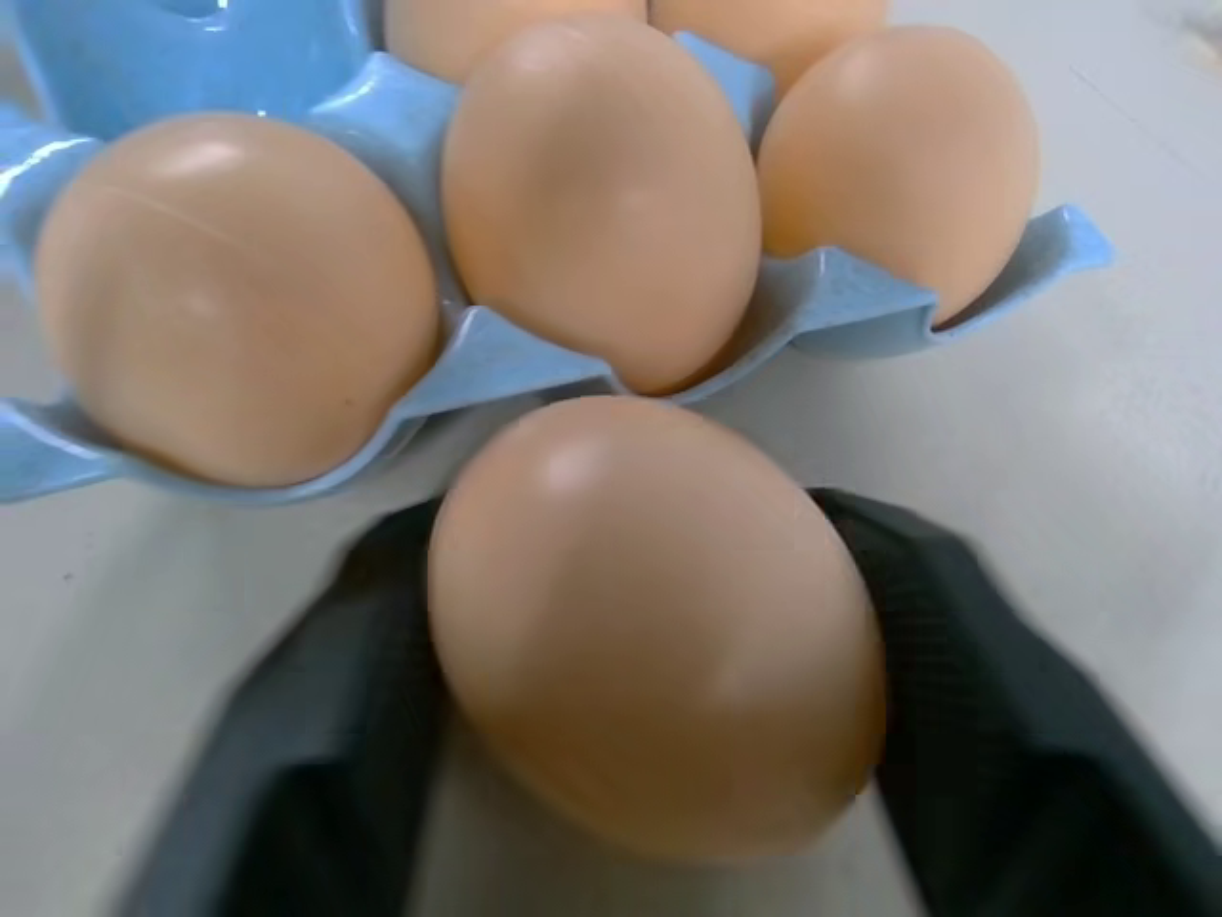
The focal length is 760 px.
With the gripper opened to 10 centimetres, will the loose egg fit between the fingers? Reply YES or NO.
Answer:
YES
